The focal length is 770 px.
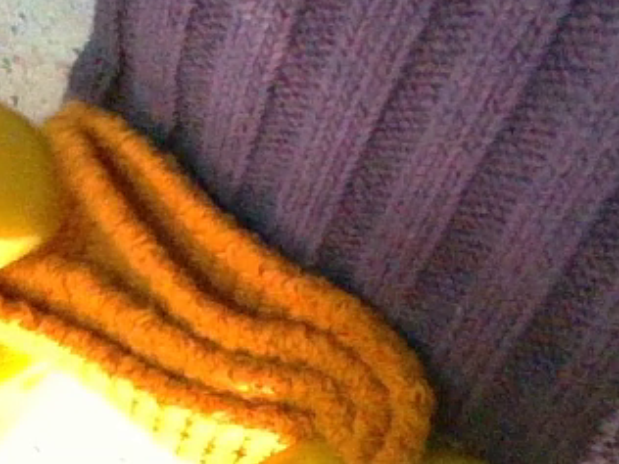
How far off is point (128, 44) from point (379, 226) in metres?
0.044

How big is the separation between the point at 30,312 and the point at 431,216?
0.179ft

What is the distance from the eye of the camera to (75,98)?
112 millimetres

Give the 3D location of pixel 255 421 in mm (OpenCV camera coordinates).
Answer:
(-6, 22, 90)

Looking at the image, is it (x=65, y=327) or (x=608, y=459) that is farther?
(x=65, y=327)

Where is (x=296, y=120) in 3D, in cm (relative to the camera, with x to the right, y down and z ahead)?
(-0.1, -1.3, 8.7)

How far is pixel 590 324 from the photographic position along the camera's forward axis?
7.4cm

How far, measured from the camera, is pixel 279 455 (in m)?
0.086

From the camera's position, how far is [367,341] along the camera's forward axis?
84 mm

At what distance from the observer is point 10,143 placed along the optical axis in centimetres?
8.8

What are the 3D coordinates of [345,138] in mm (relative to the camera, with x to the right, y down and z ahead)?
(4, -10, 84)

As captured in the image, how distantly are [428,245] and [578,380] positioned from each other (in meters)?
0.021

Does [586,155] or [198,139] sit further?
[198,139]

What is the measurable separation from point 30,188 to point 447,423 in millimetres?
54

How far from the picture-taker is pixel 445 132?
7.7cm

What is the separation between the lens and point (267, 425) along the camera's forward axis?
90 millimetres

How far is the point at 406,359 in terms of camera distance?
0.273 ft

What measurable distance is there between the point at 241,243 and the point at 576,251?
3.9 cm

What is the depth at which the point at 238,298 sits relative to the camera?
93mm
